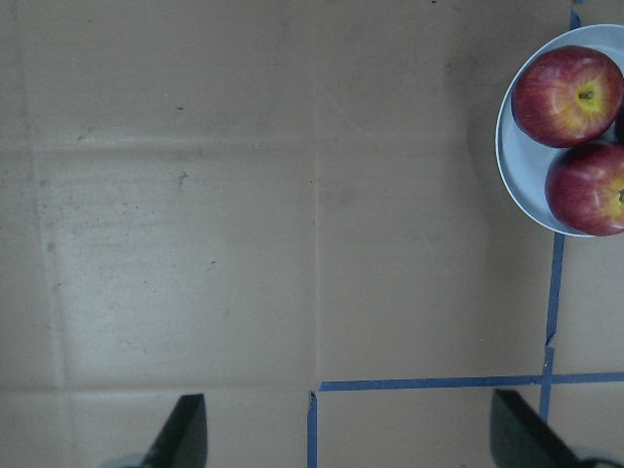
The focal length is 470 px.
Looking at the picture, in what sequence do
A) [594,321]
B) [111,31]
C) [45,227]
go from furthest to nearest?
[594,321], [45,227], [111,31]

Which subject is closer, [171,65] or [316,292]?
[171,65]

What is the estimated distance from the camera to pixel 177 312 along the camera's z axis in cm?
44.6

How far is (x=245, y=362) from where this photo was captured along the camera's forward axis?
1.500 feet

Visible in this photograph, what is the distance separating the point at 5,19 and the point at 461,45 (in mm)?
394

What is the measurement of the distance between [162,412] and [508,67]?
463 mm

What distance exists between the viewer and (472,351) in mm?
463

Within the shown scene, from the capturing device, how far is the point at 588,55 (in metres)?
0.350

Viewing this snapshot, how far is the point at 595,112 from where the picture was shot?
355 mm

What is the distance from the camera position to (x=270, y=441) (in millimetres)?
474

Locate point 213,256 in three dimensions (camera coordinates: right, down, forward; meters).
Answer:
(-0.092, 0.021, 0.437)

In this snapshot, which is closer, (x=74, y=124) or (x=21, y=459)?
(x=74, y=124)

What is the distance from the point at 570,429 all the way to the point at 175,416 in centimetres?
49.4

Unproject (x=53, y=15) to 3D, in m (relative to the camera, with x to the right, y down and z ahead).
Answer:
(-0.220, -0.186, 0.394)

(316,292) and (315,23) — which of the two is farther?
(316,292)

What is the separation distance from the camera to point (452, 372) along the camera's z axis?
0.466 meters

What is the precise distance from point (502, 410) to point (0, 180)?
0.450m

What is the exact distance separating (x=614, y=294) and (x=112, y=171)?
0.495 metres

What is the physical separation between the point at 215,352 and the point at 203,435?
1.053 feet

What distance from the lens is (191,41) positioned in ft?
1.319

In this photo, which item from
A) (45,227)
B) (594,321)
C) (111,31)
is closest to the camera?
(111,31)

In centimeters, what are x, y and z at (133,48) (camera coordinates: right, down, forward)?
(-15.4, -16.0, 40.1)

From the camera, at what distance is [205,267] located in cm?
43.9
